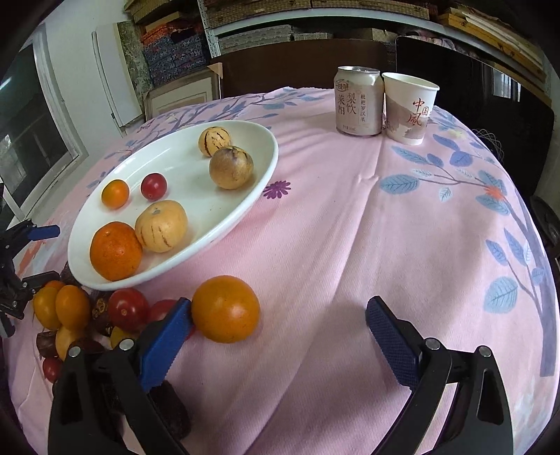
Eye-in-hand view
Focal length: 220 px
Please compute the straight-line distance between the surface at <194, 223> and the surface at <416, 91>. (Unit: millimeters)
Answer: 261 millimeters
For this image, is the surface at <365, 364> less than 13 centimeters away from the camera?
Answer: Yes
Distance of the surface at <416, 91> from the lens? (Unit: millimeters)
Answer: 156 millimeters
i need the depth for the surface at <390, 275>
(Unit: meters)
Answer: 0.120 meters
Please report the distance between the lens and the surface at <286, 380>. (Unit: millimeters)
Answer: 95 millimeters
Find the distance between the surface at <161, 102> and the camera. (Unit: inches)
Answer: 39.9 inches
